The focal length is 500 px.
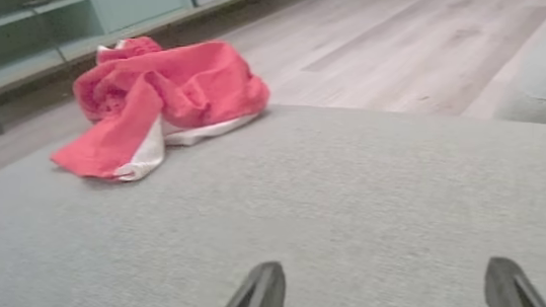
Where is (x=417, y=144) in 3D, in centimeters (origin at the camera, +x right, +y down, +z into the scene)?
(11.2, -0.8, 38.1)

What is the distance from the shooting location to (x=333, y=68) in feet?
6.210

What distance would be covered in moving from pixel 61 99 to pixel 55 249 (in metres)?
1.973

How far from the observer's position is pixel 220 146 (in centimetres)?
46.2

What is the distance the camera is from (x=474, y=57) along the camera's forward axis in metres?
1.697

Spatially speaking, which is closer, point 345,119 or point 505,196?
point 505,196

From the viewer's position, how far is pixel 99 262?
33.6 centimetres

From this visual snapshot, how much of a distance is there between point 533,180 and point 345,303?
15.1 centimetres

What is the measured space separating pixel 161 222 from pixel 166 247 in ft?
0.111

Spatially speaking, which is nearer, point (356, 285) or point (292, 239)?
point (356, 285)

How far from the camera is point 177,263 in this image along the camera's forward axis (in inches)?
12.13

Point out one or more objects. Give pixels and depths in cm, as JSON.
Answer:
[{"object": "garment", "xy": [159, 99], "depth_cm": 47.2}]

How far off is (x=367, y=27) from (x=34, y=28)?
4.305 ft

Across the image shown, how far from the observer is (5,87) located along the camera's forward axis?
1963 mm

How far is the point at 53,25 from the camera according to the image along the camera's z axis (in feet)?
7.200

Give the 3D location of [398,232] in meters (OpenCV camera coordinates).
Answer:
(0.070, 0.044, 0.274)

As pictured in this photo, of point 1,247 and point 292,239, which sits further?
point 1,247

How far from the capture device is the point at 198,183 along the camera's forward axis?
1.306ft
